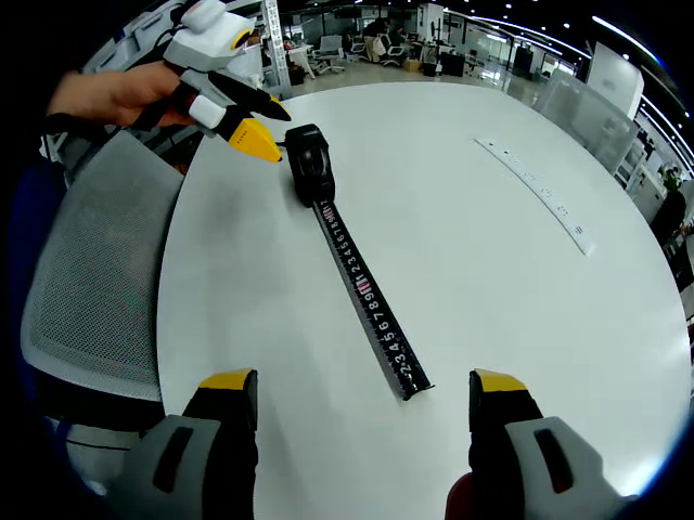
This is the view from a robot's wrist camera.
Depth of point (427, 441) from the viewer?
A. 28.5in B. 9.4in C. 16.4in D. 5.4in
D.
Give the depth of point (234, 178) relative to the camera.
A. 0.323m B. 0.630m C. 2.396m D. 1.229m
A.
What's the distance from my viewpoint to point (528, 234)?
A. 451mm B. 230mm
B.
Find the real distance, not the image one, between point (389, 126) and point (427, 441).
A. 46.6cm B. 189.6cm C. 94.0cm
A.
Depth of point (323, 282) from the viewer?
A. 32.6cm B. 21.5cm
B.
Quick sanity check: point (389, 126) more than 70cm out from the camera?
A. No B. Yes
A.
